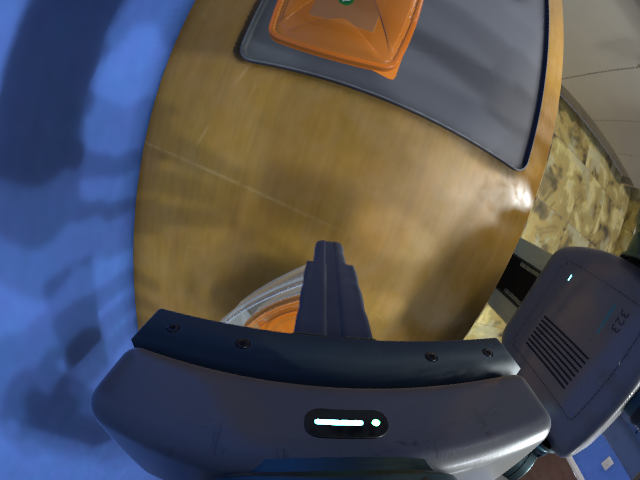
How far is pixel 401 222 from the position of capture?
297mm

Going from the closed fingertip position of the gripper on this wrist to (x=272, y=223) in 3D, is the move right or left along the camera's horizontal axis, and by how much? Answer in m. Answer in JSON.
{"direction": "left", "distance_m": 0.064}

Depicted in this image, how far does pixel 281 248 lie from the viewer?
0.311 meters

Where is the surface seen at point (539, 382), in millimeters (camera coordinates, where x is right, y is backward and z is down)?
(355, -249, 230)

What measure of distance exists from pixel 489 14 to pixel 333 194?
1.179ft

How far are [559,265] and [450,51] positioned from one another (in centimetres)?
39.6

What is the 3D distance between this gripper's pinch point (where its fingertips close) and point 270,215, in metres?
0.119

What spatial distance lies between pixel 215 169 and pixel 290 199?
0.331 feet

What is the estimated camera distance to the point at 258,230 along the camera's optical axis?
0.304 m

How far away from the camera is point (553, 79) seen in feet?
0.703

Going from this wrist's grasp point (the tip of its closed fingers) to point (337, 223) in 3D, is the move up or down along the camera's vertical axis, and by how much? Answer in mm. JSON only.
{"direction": "up", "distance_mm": 32}

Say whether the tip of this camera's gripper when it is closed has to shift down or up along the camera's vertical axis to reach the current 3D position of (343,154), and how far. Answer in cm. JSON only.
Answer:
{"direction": "up", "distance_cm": 10.9}

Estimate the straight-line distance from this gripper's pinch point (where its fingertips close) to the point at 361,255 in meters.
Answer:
0.114

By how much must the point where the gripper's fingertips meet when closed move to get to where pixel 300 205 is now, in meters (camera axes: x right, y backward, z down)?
(-0.029, -0.086, -0.053)

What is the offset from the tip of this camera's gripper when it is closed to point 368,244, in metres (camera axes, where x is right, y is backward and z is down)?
(0.054, -0.099, -0.007)

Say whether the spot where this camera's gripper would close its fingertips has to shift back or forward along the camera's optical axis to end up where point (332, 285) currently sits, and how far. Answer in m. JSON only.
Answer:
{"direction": "back", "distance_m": 0.075}

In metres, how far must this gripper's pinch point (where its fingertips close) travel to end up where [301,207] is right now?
0.104

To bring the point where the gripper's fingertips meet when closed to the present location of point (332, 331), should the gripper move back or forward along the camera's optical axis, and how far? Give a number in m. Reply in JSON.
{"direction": "back", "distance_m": 0.112}

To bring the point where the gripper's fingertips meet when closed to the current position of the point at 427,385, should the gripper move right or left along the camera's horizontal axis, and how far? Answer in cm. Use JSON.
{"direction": "right", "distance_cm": 2.4}

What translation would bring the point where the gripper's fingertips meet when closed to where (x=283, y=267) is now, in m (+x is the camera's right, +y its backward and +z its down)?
(-0.053, -0.111, 0.023)
